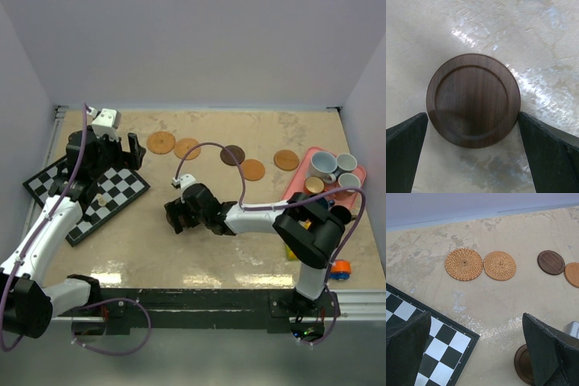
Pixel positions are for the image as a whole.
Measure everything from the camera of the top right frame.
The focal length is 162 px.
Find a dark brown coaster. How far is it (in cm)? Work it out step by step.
Position in the image: (473, 100)
Edges: (473, 53), (473, 148)
Apparent size = 148 - 53 = 95 px
Actual size ≈ 9.0 cm
Depth = focal length * actual size / apparent size = 162 * 9.0 / 95 = 15.3 cm
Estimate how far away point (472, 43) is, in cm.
15.4
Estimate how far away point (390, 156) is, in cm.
8.4
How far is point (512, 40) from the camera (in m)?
0.15
